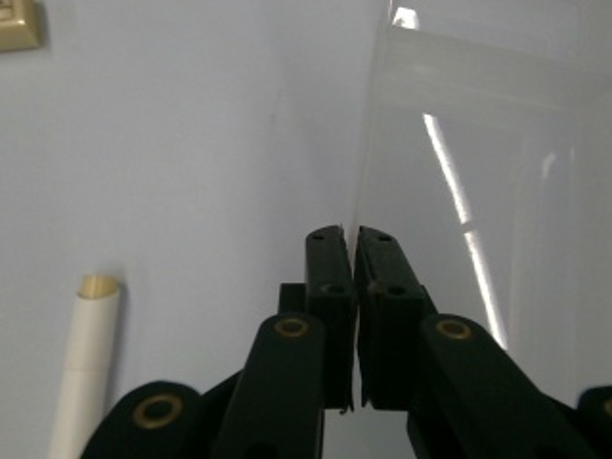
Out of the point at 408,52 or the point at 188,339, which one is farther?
the point at 188,339

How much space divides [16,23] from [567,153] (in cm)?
18.4

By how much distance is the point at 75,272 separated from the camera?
0.14 meters

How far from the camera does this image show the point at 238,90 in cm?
16.4

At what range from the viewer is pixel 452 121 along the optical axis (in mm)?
108

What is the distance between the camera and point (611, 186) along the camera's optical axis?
0.355ft

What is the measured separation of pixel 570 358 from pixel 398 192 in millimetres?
56

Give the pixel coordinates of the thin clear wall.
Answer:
(521, 192)

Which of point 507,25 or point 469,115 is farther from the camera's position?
point 507,25

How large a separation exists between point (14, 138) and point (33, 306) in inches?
2.43

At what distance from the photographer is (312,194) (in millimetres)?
157

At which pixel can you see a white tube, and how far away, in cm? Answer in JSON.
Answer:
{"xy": [87, 364], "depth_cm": 12.4}

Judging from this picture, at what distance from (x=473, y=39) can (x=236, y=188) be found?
0.410ft

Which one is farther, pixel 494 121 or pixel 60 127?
pixel 60 127

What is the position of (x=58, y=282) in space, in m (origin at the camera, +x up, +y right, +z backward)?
(-0.018, -0.083, -0.138)

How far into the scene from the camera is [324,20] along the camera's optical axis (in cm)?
17.8

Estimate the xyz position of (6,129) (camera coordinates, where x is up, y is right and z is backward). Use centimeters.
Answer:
(3.6, -10.8, -14.9)

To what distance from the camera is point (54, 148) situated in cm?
14.9

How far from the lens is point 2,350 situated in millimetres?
130
